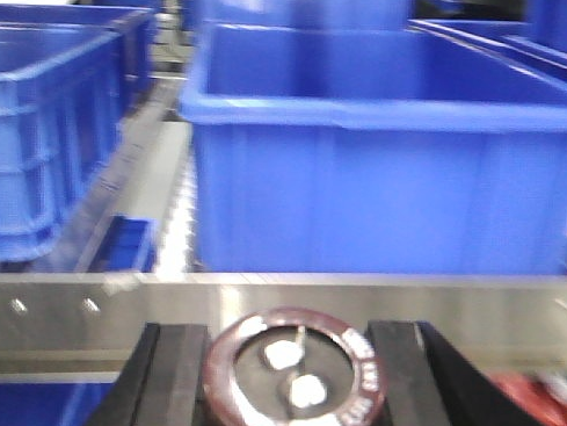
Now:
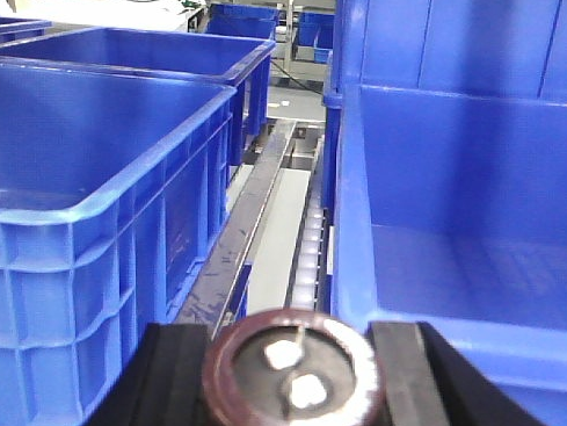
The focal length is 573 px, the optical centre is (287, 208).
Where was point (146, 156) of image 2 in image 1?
[55, 58]
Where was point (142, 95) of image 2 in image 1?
[37, 43]
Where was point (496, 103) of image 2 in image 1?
[319, 35]
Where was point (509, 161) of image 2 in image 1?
[332, 78]
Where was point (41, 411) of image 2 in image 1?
[2, 221]
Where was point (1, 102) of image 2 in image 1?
out of view
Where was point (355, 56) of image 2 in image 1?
[211, 4]
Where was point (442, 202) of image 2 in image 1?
hidden
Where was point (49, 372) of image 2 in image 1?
[5, 192]
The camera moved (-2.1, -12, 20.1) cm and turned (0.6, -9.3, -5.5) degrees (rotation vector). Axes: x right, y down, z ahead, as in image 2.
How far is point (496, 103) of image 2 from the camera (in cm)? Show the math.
Same point in image 1: (319, 35)
Lens distortion: small
Corrected for the turn = (319, 35) rotated by (-0.6, 9.3, 5.5) degrees = (430, 46)
Disparity in x = 430 - 496 = -66 px
Pixels from centre = 430 - 287 = 143 px
Depth = (focal length * move right - pixels from centre * move ahead) / disparity = (573 * (-2.1) - 143 * 20.1) / (-66) = (-1203.3 - 2874.3) / (-66) = -4077.6 / (-66) = 61.8 cm
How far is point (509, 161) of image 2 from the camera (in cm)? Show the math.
Same point in image 1: (332, 78)
Lens distortion: small
Corrected for the turn = (332, 78) rotated by (-0.6, 9.3, 5.5) degrees = (440, 90)
Disparity in y = 90 - 161 = -71 px
Pixels from centre = 90 - 208 = -118 px
Depth = (focal length * move down - pixels from centre * move ahead) / disparity = (573 * (-12) - (-118) * 20.1) / (-71) = (-6876 - (-2371.8)) / (-71) = -4504.2 / (-71) = 63.4 cm
